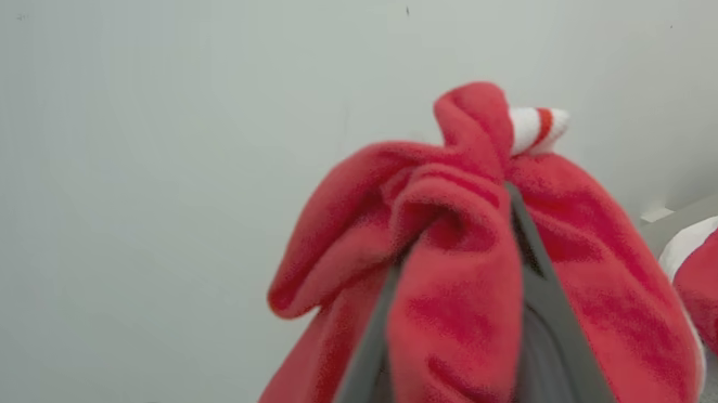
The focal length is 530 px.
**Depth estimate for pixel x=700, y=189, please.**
107.6 centimetres

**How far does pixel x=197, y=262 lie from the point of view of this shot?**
61.3 centimetres

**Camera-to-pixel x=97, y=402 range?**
62.0 centimetres

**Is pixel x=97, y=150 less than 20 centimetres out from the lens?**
No

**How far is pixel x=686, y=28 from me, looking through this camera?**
85.9 centimetres

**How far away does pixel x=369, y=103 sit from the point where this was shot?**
63.2 centimetres

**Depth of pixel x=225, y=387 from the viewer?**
68.8 centimetres

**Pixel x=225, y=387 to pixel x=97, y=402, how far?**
13.3 centimetres

